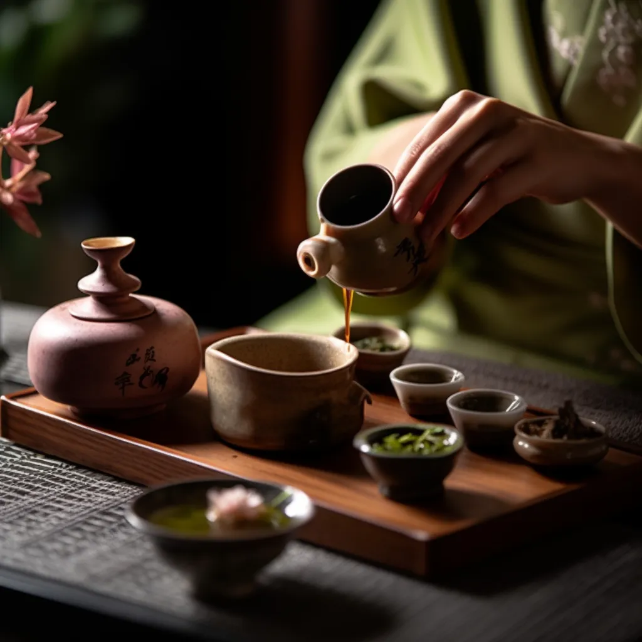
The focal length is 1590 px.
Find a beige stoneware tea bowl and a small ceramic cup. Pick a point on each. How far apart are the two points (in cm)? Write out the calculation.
Beige stoneware tea bowl: pixel (284, 392), depth: about 99.4 cm
Small ceramic cup: pixel (219, 550), depth: about 84.3 cm
Gap across the image: about 8.3 cm
Depth gap = 99.4 - 84.3 = 15.1 cm
Distance = sqrt(gap across the image^2 + depth gap^2) = sqrt(8.3^2 + 15.1^2) = 17.2 cm
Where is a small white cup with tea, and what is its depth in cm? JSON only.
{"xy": [426, 388], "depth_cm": 107.8}
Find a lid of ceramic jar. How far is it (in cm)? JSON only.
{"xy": [110, 284], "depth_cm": 106.7}
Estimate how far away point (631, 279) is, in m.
1.25
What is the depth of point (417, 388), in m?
1.08
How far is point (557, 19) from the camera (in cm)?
132.9
